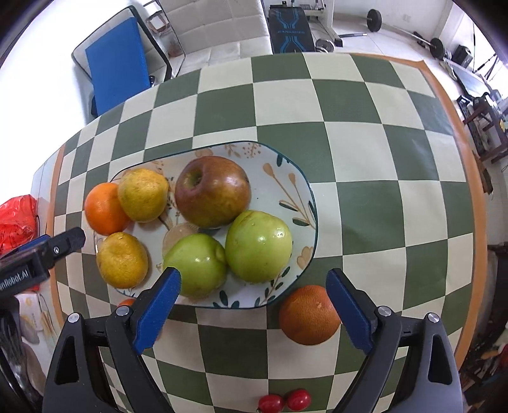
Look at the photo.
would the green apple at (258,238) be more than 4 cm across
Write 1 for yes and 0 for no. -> 1
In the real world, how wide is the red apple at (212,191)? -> 6.3 cm.
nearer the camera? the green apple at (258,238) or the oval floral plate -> The green apple.
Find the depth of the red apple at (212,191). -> 14.1 cm.
